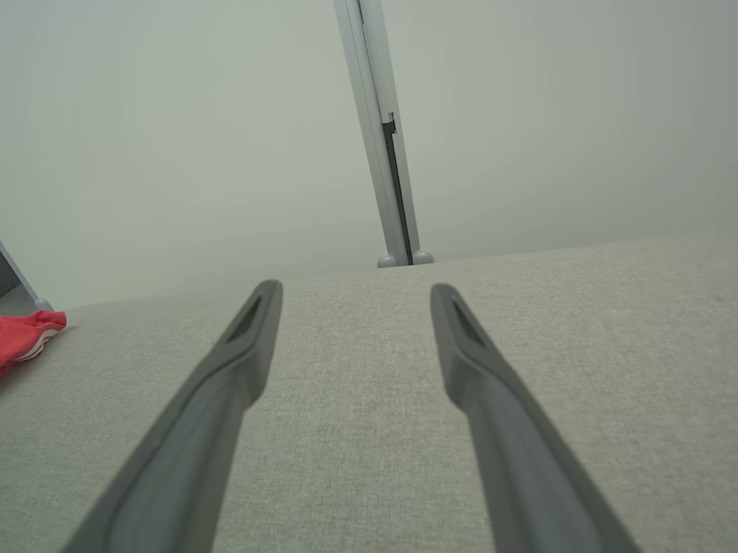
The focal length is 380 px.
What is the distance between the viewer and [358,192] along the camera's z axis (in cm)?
69.7

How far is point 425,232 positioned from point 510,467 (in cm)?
67.1

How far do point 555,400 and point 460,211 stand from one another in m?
0.493

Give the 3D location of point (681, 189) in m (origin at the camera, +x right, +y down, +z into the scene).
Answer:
(0.499, -0.140, 0.598)

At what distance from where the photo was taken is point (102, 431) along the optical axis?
28.8 cm

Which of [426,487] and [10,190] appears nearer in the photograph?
[426,487]

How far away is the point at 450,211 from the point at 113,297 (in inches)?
33.89

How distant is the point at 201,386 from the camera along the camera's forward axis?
7.1 cm

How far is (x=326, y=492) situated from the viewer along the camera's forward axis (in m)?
0.210

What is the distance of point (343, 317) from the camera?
0.361m

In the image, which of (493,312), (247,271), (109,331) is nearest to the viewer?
(493,312)

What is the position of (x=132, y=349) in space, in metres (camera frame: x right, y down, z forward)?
(-0.248, 0.077, 0.389)

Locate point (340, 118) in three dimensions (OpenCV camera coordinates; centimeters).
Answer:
(-4.8, -26.9, 63.6)

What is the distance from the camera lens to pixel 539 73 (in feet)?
1.822

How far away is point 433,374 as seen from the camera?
0.889 ft

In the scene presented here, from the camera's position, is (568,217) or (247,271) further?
(247,271)

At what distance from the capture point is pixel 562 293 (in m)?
0.330

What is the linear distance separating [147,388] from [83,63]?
2.236 feet

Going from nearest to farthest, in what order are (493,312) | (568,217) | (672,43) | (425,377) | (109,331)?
1. (425,377)
2. (493,312)
3. (109,331)
4. (672,43)
5. (568,217)

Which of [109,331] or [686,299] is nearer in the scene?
[686,299]

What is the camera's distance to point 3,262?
6.139ft

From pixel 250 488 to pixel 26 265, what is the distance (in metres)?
1.117

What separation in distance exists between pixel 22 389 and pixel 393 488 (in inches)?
15.81
